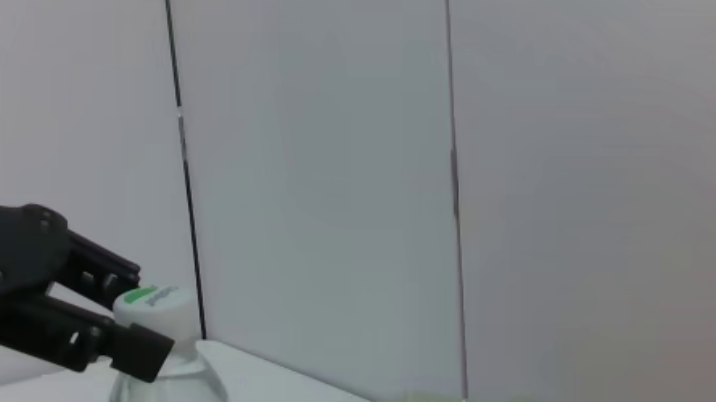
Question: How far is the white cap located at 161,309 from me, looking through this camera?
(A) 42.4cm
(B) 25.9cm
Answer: A

